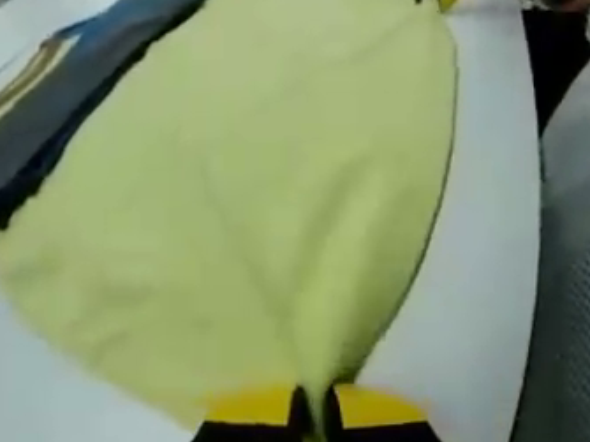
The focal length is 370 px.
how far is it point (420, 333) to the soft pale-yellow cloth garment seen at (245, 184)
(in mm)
103 mm
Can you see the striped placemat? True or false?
false
